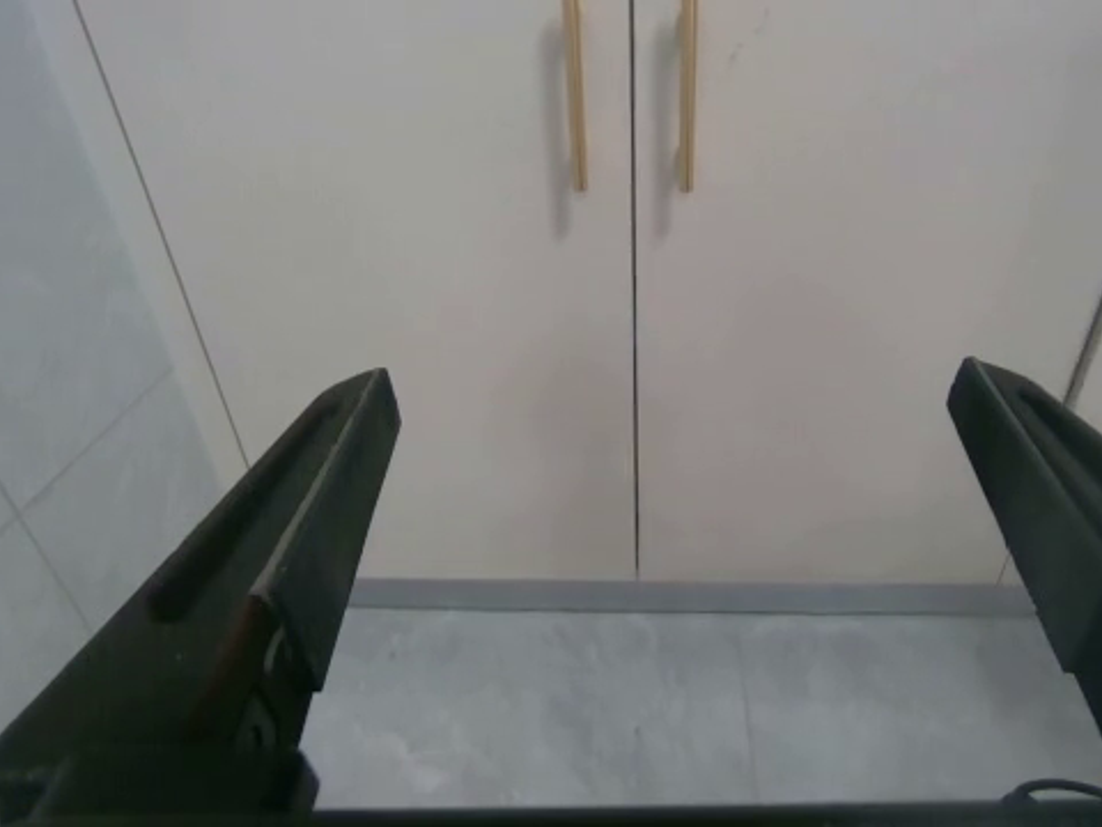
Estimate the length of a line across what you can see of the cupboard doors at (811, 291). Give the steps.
True size ≈ 39.9 cm
Edges: (639, 291), (1096, 291)
Apparent size = 1096 - 639 = 457 px
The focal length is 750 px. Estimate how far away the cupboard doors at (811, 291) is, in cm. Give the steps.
Distance = focal length * true size / apparent size = 750 * 39.9 / 457 = 65.5 cm
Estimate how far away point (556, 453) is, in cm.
77.7
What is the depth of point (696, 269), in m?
0.649
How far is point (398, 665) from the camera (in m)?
0.955
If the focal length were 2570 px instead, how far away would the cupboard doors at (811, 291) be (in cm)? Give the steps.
Distance = focal length * true size / apparent size = 2570 * 39.9 / 457 = 224.4 cm
